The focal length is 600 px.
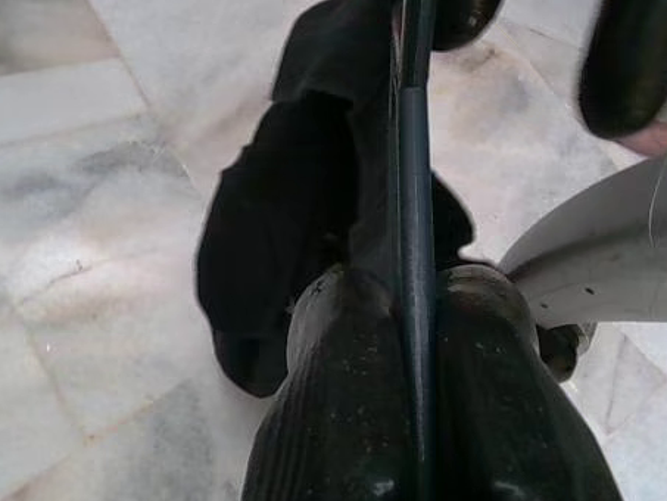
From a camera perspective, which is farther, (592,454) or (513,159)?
(513,159)

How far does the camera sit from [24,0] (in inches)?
38.10

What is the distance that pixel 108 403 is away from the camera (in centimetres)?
74.0

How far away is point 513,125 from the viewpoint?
40.23 inches

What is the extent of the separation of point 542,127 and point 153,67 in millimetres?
658

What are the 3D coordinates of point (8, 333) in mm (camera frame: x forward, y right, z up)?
(759, -407, -105)

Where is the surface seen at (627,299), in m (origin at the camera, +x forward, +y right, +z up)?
(0.334, 0.170, -0.028)

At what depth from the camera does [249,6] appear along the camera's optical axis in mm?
1035

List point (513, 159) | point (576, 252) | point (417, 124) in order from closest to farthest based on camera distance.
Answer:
point (417, 124) < point (576, 252) < point (513, 159)

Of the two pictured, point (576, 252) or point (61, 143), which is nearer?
point (576, 252)

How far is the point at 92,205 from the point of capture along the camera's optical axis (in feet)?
2.766

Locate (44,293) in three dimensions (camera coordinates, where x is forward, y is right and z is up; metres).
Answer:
(0.784, -0.373, -0.057)

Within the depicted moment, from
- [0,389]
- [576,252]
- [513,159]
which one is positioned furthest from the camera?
[513,159]

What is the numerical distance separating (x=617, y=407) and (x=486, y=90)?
56.8cm

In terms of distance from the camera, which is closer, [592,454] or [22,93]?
[592,454]

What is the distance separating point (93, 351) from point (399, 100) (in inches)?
29.67

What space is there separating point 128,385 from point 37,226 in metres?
0.257

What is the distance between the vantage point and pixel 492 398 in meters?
0.060

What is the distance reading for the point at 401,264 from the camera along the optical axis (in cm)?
7.7

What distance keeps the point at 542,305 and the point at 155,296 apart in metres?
0.554

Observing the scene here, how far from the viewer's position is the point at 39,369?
746mm

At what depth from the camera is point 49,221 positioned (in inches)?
32.45
